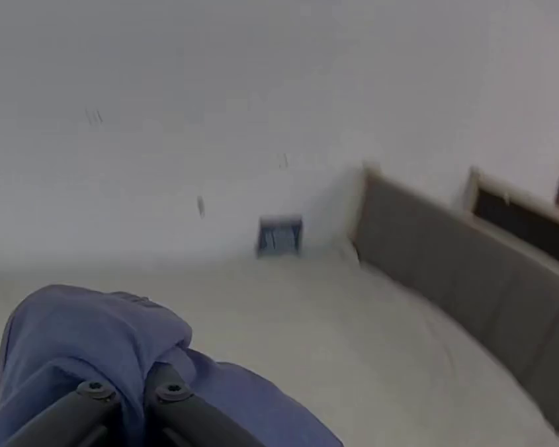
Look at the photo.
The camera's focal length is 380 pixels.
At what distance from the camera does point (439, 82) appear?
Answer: 58.9 in
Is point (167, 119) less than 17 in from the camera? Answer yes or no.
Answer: no
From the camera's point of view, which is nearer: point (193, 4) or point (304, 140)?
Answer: point (193, 4)
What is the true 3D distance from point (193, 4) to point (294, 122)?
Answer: 19.1 in
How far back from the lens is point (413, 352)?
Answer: 35.5 in
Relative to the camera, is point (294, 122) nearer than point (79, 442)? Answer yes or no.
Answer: no
